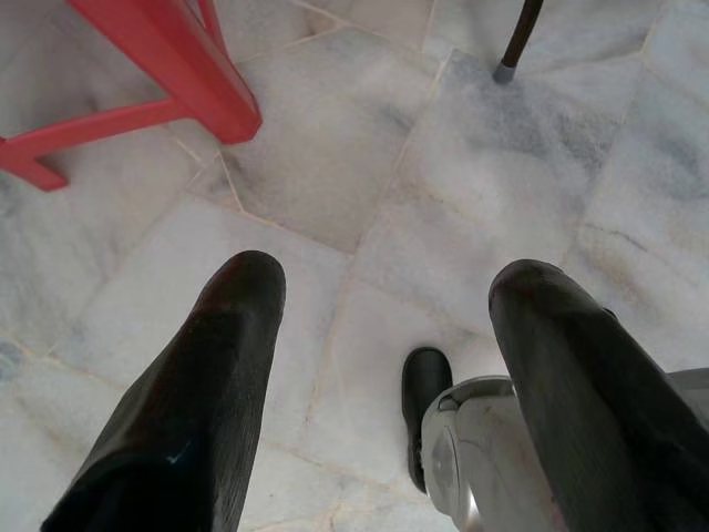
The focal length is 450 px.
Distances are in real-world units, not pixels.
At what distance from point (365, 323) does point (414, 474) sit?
213 millimetres

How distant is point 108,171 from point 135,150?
50 millimetres

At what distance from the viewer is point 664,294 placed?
2.069 ft

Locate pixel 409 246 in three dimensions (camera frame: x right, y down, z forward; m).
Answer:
(0.074, -0.027, 0.633)

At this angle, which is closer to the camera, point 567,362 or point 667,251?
point 567,362

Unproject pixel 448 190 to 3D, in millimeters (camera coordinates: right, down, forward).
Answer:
(130, -108, 639)

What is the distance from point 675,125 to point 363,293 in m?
0.513

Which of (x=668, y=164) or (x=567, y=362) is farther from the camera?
(x=668, y=164)

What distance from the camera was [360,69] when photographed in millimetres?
648

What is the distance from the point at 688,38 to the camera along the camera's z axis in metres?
0.647

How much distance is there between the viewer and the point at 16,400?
0.631m

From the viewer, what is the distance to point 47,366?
0.634m

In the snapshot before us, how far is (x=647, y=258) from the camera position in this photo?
0.633m

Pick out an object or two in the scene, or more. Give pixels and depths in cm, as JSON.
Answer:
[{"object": "marble floor", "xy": [465, 200], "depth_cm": 63.8}, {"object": "thin black stand leg", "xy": [517, 39], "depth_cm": 57.8}, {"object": "stool", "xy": [166, 67], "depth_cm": 44.2}]

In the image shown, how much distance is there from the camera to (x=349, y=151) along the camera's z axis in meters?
0.642

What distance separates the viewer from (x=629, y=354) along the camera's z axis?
0.065 metres

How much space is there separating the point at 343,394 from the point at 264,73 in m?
0.472

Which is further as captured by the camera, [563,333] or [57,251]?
[57,251]
